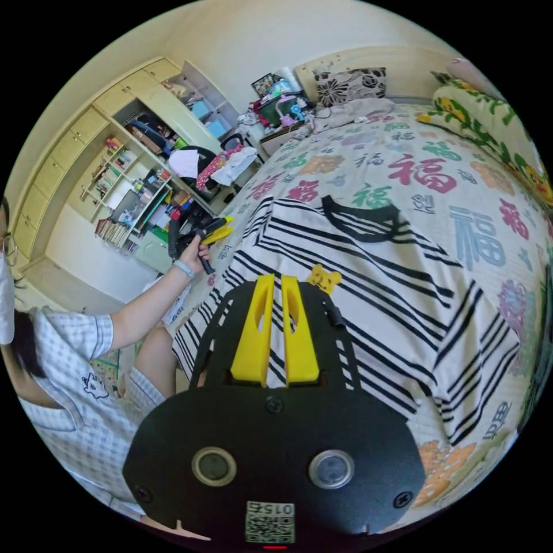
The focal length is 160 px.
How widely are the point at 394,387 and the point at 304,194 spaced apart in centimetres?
55.0

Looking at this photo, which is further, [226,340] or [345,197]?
[345,197]

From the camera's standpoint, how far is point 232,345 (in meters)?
0.071

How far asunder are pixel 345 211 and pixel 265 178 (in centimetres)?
57.8

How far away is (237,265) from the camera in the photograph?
482 mm

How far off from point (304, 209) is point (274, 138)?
1472 millimetres

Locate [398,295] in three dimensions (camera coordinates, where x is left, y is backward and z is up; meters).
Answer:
(-0.198, -0.226, -0.021)

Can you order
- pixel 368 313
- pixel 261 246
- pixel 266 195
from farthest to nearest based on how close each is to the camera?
pixel 266 195, pixel 261 246, pixel 368 313

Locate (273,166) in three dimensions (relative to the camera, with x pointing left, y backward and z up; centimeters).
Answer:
(3.0, -79.8, 65.7)

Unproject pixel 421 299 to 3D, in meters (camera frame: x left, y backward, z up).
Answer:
(-0.230, -0.202, -0.028)

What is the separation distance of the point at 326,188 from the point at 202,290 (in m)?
0.547

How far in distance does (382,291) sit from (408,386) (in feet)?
0.521

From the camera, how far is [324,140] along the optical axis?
67.3 centimetres

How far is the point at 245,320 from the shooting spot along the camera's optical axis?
8.3cm

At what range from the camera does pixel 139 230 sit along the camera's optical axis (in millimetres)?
1594

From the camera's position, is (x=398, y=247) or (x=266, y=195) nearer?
(x=398, y=247)

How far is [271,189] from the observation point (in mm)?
633

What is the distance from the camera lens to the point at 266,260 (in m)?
0.428

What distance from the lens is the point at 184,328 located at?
492 millimetres

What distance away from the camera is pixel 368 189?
0.355m

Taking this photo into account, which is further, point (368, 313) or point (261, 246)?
point (261, 246)

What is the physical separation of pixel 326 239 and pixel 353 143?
1.894 ft

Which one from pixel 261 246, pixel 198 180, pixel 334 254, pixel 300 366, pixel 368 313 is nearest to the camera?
pixel 300 366
